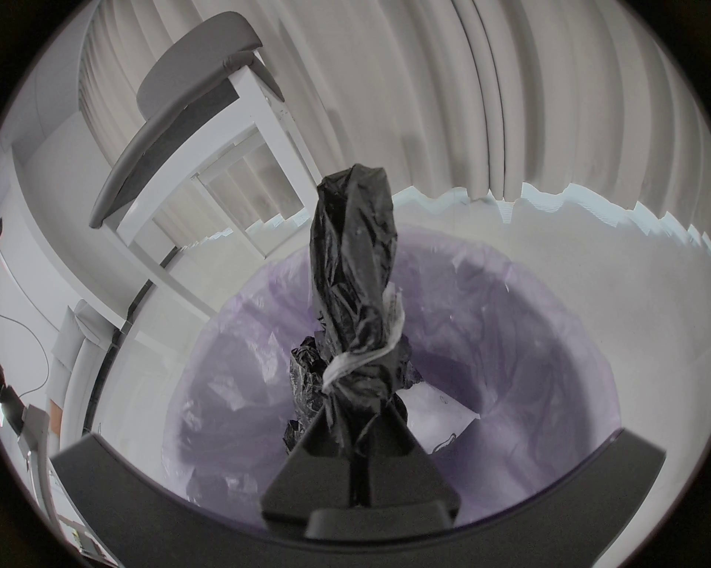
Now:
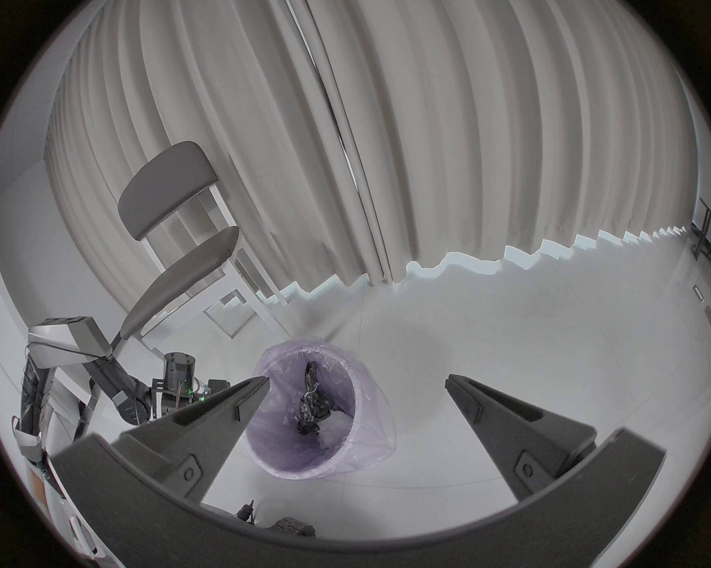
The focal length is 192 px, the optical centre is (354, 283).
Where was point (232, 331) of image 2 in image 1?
[267, 250]
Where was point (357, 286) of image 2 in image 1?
[445, 203]
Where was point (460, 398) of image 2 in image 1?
on the gripper
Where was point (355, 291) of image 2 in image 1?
[441, 209]
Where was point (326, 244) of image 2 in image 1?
[410, 129]
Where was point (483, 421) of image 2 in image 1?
on the gripper
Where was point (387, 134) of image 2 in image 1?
out of view
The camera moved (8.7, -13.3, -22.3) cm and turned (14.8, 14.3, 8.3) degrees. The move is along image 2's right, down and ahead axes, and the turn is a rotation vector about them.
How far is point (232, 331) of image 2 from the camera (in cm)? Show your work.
In image 1: (267, 250)
Lens distortion: too large to triangulate
Estimated depth ≈ 86.5 cm
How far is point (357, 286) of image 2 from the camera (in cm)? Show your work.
In image 1: (445, 203)
Lens distortion: too large to triangulate
Estimated depth ≈ 84.5 cm
